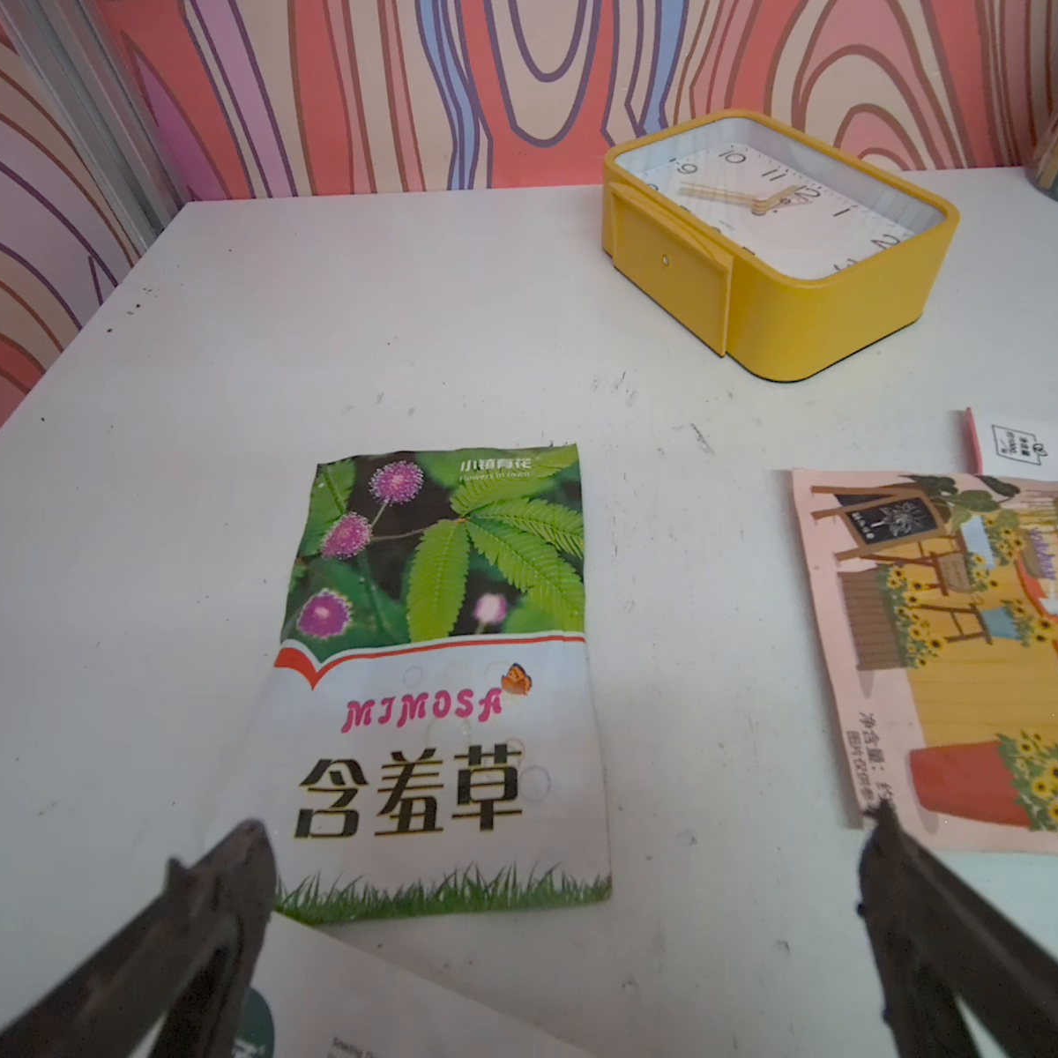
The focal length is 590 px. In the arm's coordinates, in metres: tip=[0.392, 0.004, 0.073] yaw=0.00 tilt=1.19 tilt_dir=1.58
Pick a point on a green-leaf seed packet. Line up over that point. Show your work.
Green-leaf seed packet: at (416, 773)
Going straight down, the gripper lands at: (566, 927)
Offset right in the image ≈ -0.041 m
Offset up in the image ≈ 0.034 m
Image right, in the arm's axes = (cos(yaw), sin(yaw)) = (cos(0.00), sin(0.00)) = (1.000, 0.000)
Image up, in the arm's axes = (-sin(yaw), cos(yaw)) = (0.000, 1.000)
Move = offset right × image right + offset up × image up = -0.041 × (1.000, 0.000) + 0.034 × (0.000, 1.000) = (-0.041, 0.034) m
Goal = tip + move = (0.392, 0.004) + (-0.041, 0.034) = (0.351, 0.038) m
Distance to move = √((-0.041)² + 0.034²) = 0.053 m
Lined up already (within 0.02 m)? 0.053 ≥ 0.02, so no
